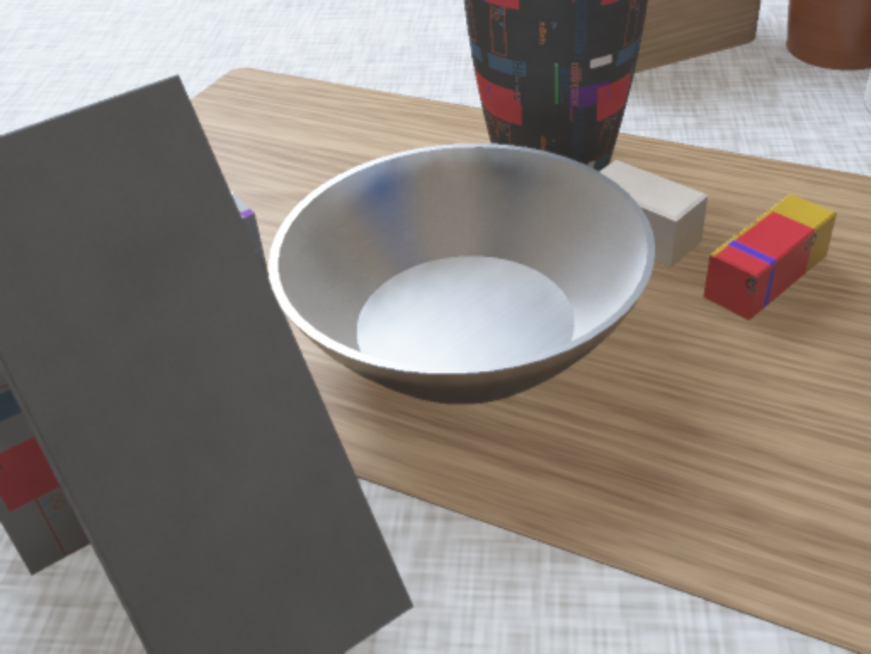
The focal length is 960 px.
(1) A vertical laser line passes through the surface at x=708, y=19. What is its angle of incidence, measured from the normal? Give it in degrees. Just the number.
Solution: 90
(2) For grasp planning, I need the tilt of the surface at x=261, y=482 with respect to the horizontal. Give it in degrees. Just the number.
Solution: 58
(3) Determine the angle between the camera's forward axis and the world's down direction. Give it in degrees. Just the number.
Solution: 49
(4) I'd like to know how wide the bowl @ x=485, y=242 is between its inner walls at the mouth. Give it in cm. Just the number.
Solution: 13.2
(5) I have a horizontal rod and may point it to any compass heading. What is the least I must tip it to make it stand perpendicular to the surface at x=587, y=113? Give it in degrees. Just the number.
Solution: 9
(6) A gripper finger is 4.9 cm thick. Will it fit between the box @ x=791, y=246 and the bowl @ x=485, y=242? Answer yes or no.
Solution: No
